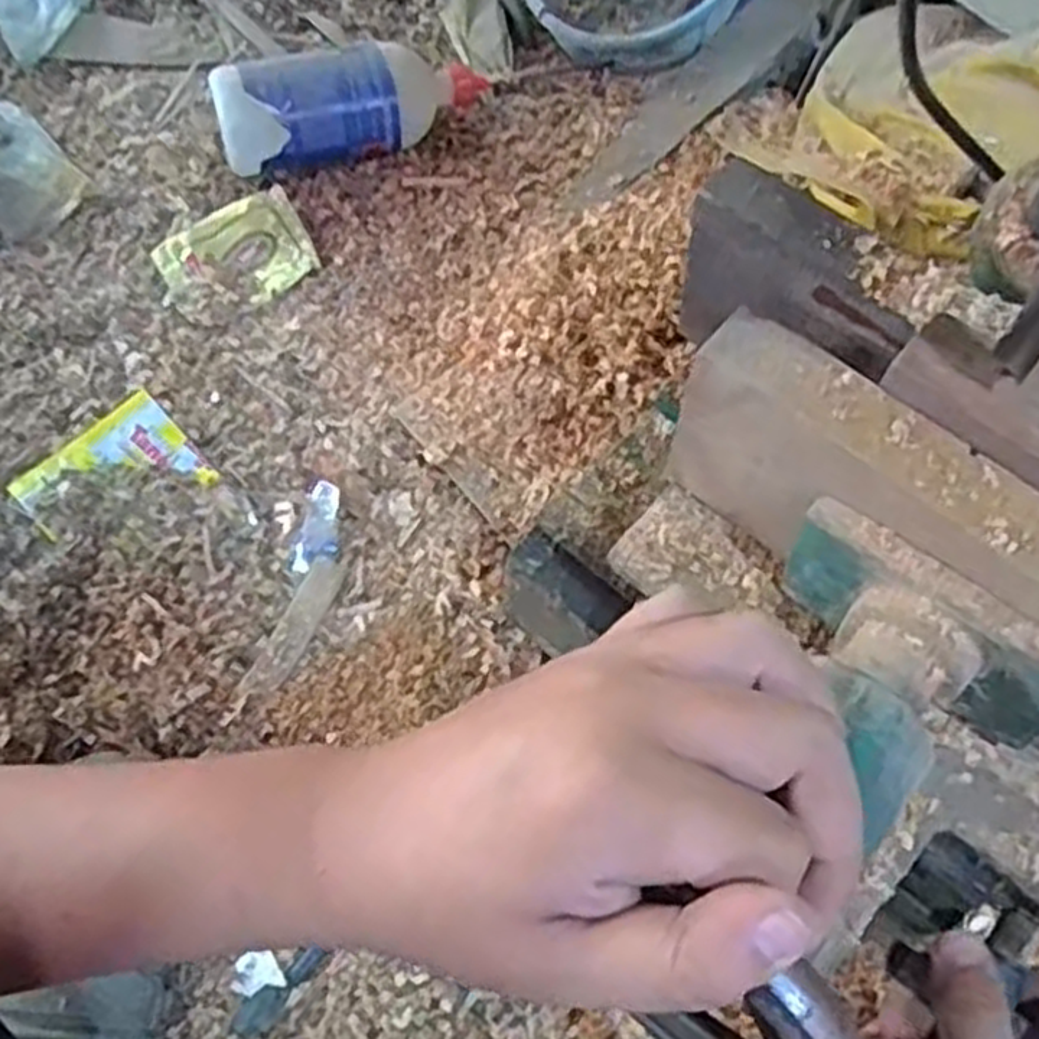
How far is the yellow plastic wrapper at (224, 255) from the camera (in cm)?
67.7
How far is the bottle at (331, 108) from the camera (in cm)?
69.9
